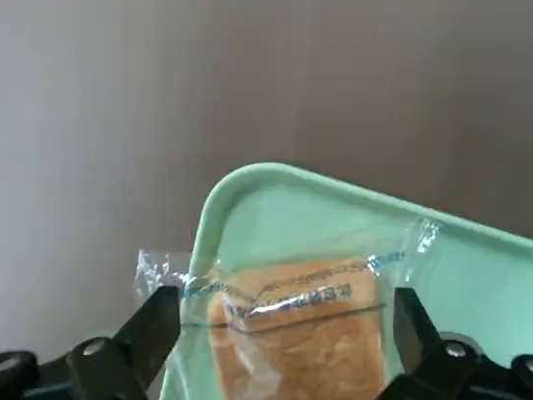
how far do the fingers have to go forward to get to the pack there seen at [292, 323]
1.8 centimeters or so.

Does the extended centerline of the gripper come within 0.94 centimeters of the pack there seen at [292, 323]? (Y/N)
N

